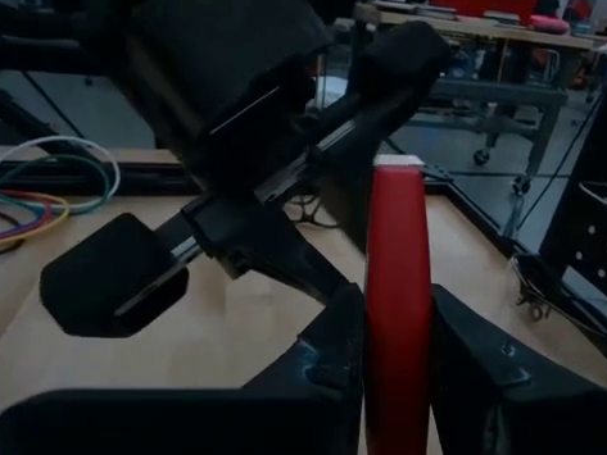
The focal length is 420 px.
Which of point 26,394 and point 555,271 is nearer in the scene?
point 26,394

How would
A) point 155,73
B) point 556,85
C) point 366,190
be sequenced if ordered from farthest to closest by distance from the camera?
1. point 556,85
2. point 366,190
3. point 155,73

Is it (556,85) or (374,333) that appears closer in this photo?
(374,333)

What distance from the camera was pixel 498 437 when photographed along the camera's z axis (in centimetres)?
5.8

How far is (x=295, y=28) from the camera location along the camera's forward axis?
129 millimetres

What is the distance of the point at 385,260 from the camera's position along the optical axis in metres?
0.088

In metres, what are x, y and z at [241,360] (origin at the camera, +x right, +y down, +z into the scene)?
(-0.049, 0.109, 0.345)

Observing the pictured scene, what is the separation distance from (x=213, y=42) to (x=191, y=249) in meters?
0.081

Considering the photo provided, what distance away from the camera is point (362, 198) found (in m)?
0.178

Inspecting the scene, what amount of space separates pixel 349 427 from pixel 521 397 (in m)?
0.029

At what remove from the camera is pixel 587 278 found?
0.402 metres

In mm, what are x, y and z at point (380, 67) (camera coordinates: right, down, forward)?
(32, -67, 171)

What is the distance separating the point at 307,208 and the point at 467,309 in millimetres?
503

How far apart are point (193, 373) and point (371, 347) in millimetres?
279

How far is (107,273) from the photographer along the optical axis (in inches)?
5.93

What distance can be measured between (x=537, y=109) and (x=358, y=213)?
3264 mm

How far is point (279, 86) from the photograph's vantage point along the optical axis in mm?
147

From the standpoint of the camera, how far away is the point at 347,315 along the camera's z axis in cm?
8.3

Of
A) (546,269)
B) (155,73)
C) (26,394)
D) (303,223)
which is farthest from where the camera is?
(303,223)

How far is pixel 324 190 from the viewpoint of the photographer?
0.623ft

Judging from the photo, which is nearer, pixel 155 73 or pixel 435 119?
pixel 155 73

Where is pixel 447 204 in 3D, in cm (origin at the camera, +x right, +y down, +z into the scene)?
(22.7, -3.6, 63.6)

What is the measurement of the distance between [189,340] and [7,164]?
0.389 m
